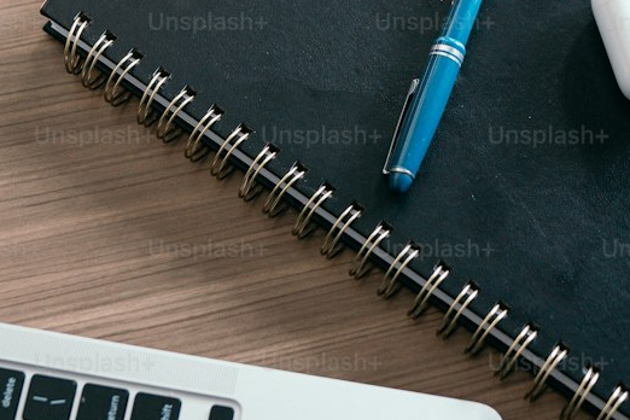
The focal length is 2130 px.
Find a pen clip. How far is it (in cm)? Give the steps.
Pixel: (400, 124)
Edge pixels: (385, 175), (416, 79)
Span in pixels = √((416 - 385)² + (175 - 79)²) = 101 px
Physical span ≈ 3.7 cm
Distance = focal length · physical span / span in pixels = 2130 · 3.7 / 101 = 78.0 cm
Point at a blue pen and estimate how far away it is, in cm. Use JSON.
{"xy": [445, 57], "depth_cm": 78.7}
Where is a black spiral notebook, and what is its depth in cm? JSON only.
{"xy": [534, 109], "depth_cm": 79.3}
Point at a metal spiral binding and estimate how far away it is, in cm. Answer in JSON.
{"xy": [343, 233], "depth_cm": 77.7}
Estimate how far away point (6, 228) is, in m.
0.79
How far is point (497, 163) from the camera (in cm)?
78.5
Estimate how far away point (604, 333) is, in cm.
76.6
